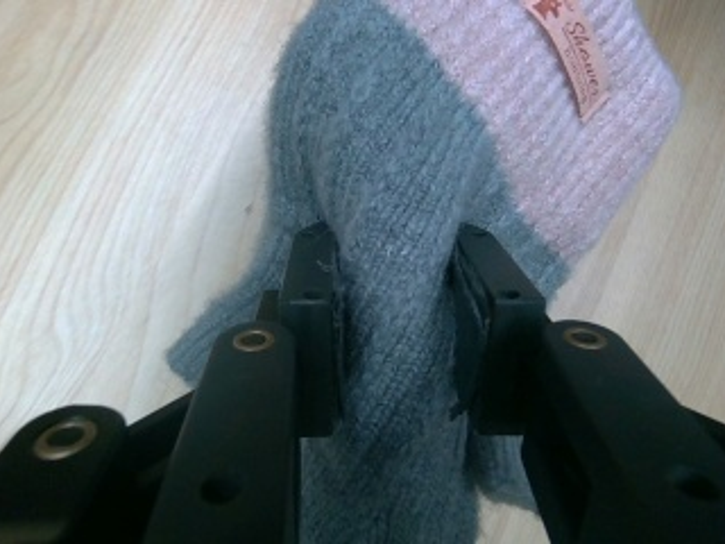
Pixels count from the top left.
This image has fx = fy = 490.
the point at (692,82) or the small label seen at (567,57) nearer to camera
The small label seen at (567,57) is closer to the camera.

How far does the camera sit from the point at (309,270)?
Close to 9.0 cm.

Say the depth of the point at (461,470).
It's about 10.1 cm away.

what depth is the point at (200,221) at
Roughly 20.8 cm.

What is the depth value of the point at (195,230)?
20.7 cm.

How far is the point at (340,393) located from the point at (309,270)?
2.3 cm

